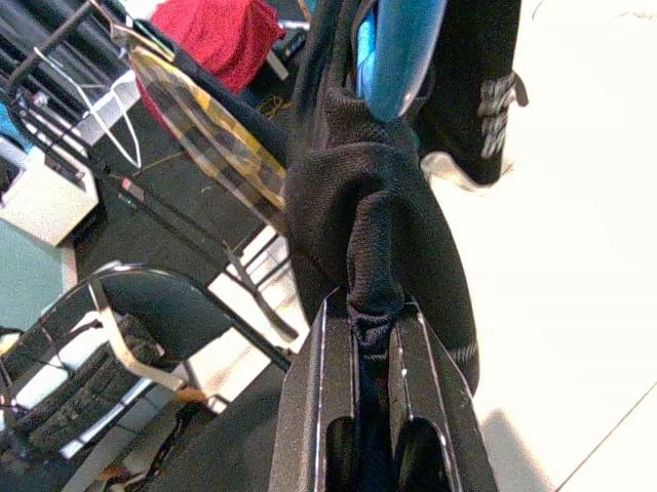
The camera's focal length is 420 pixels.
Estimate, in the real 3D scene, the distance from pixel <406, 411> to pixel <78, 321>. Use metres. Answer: 0.602 m
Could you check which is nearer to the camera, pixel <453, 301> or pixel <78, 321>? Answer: pixel <453, 301>
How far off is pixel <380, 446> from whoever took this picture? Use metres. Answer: 0.076 m
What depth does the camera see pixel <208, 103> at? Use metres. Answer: 0.736 m
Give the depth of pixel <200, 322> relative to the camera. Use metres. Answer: 0.598 m
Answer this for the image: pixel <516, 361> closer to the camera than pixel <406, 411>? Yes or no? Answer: no
